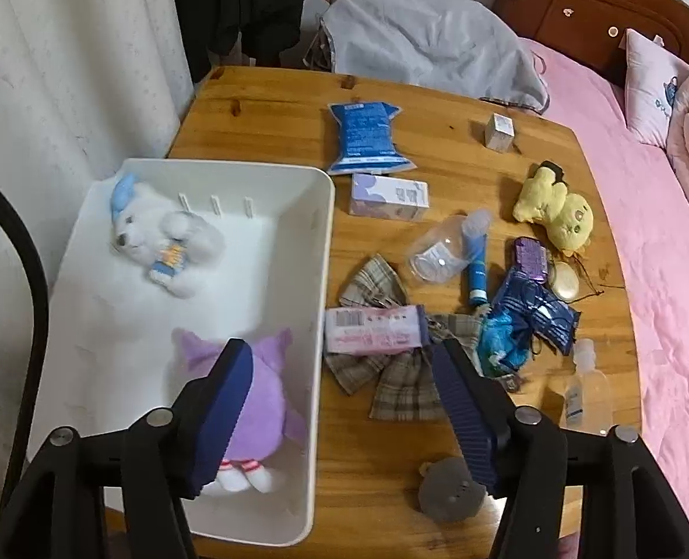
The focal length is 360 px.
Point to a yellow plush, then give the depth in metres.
(558, 206), 0.37 metres
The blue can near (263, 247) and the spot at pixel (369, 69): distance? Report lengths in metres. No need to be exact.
I can't answer that: there isn't a blue can in the photo.
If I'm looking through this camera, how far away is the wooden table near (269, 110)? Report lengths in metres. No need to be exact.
0.43 metres.
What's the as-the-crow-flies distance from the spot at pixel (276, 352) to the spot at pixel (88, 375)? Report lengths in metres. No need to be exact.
0.20 metres.
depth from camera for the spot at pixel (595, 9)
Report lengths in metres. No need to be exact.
0.64 metres.
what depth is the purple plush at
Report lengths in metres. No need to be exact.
0.25 metres.
